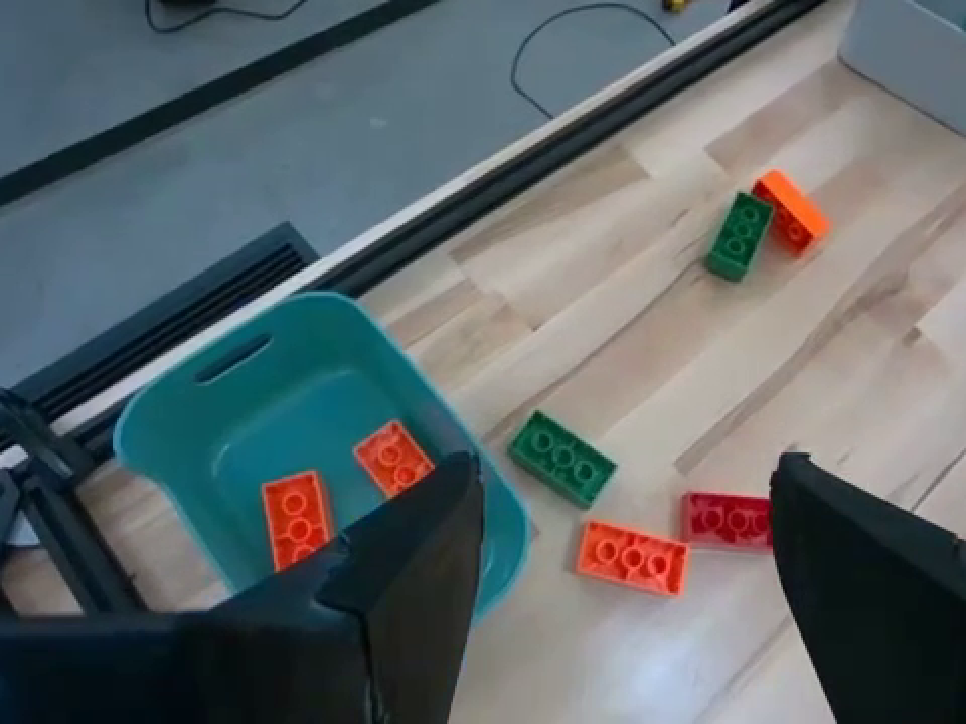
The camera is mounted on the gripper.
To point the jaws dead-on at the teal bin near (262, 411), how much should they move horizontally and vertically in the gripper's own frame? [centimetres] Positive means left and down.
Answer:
[+20.6, +11.1]
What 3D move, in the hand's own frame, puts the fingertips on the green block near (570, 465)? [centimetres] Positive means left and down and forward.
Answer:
[+1.0, +14.4, +27.2]
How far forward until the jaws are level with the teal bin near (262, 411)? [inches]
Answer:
11.1
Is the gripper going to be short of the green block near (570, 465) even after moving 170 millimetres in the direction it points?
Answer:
Yes
